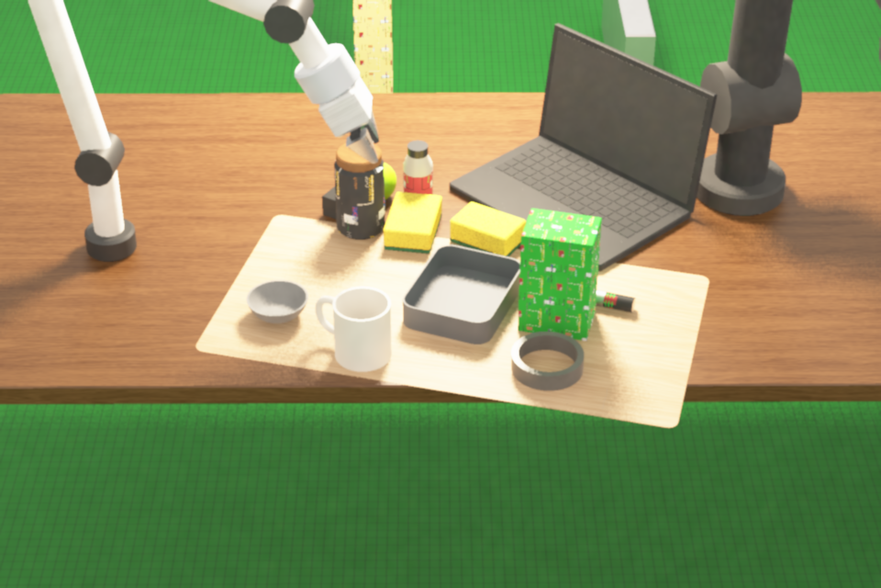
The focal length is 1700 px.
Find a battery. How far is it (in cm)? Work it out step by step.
Position in the image: (615, 301)
Edge pixels: (597, 297), (634, 305)
Size in pixels = √((634 − 597)² + (305 − 297)²) = 38 px
Actual size ≈ 5.2 cm
Distance = focal length × actual size / size in pixels = 1700 × 5.2 / 38 = 232.6 cm
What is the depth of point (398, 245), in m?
2.39
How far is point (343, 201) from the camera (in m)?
2.39
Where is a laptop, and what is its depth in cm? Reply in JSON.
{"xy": [605, 147], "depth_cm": 254.3}
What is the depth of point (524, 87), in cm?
404.7
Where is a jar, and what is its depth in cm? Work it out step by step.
Position in the image: (359, 194)
Edge pixels: (335, 191), (384, 190)
Size in pixels = √((384 − 335)² + (191 − 190)²) = 49 px
Actual size ≈ 6.8 cm
Distance = focal length × actual size / size in pixels = 1700 × 6.8 / 49 = 235.9 cm
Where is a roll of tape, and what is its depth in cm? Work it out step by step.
Position in the image: (542, 377)
Edge pixels: (511, 361), (583, 361)
Size in pixels = 583 − 511 = 72 px
Actual size ≈ 9.1 cm
Distance = focal length × actual size / size in pixels = 1700 × 9.1 / 72 = 214.9 cm
